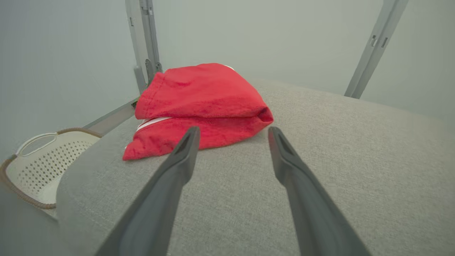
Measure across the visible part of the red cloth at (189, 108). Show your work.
True size: about 18.7 cm
Edge pixels: (135, 116), (261, 98)
Size in the image = sqrt((261 - 135)^2 + (116 - 98)^2) = 127 px
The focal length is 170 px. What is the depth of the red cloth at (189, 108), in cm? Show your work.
Depth = focal length * true size / size in the image = 170 * 18.7 / 127 = 25.0 cm
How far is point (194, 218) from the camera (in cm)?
18.9
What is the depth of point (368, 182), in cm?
22.0
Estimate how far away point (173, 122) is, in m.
0.252
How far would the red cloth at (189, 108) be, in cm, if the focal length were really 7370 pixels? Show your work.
Depth = focal length * true size / size in the image = 7370 * 18.7 / 127 = 1085.2 cm
